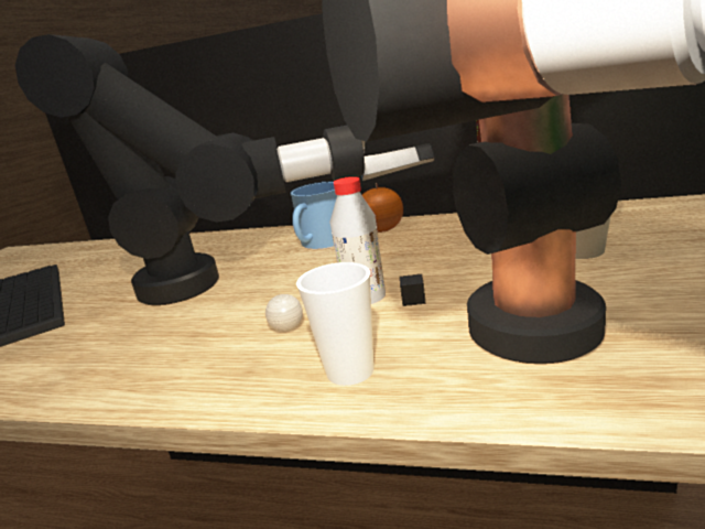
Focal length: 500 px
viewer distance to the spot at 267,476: 158.3 cm.
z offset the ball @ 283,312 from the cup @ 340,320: 12.3 cm.
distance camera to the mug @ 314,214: 80.2 cm.
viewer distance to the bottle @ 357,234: 57.2 cm.
